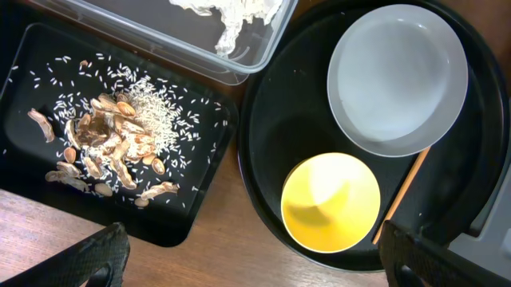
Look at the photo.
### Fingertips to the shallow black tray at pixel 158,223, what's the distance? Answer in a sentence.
The shallow black tray at pixel 158,223 is located 0.267 m from the end effector's fingertips.

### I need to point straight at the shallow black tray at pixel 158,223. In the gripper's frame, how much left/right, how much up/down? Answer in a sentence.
The gripper should go 0.123 m to the left and 0.160 m down.

